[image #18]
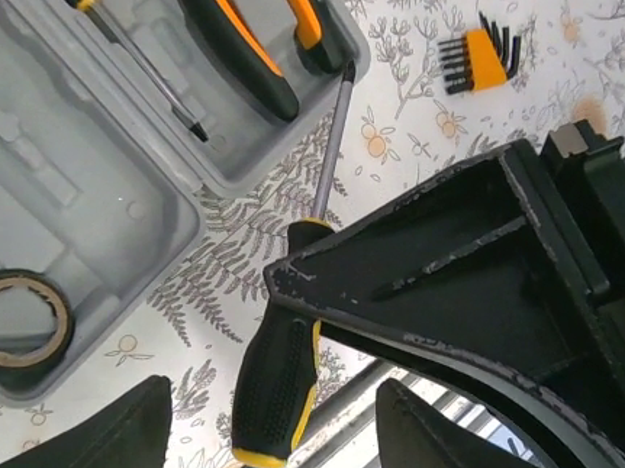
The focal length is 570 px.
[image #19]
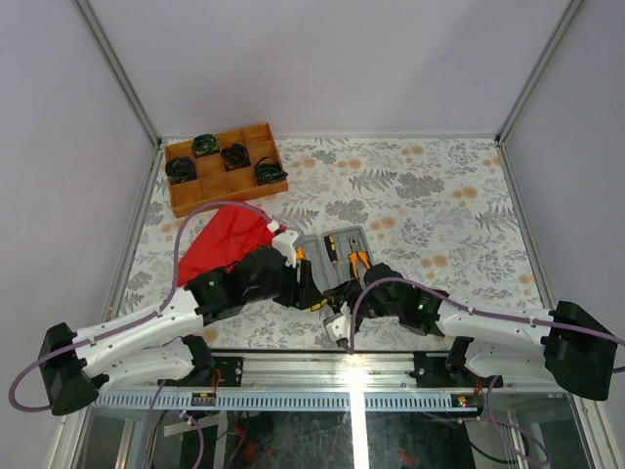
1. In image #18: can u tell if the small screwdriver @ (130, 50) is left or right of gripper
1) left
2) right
1
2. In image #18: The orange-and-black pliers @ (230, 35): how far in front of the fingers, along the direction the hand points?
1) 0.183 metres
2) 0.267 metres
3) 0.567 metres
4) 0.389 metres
1
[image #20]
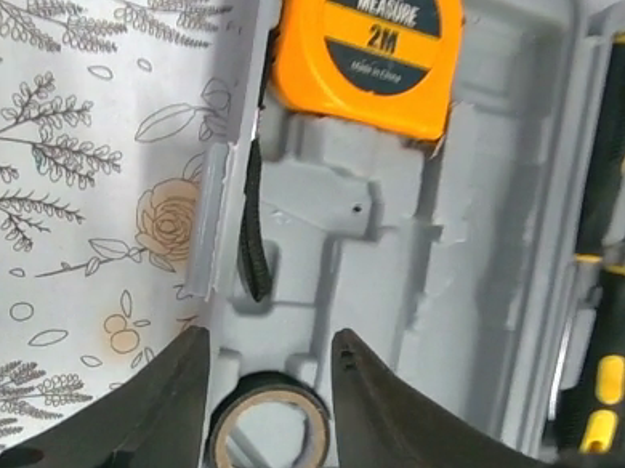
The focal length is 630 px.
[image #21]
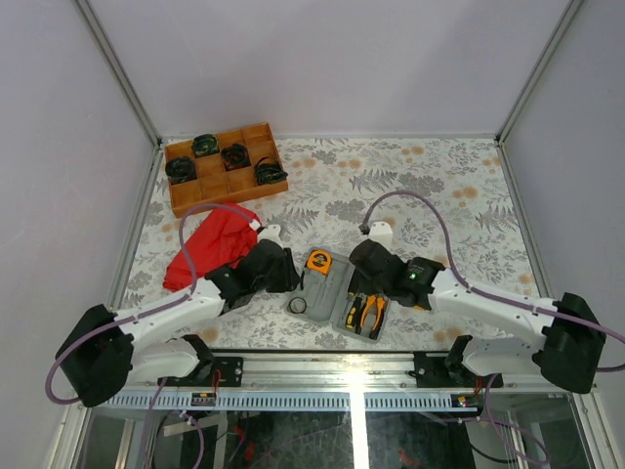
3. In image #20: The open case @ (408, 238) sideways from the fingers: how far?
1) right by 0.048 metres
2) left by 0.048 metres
1
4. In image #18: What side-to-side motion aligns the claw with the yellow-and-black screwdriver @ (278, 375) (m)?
Right by 0.002 metres.
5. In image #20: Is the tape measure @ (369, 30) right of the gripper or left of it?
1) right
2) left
1
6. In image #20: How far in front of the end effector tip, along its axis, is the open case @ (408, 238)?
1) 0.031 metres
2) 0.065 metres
2
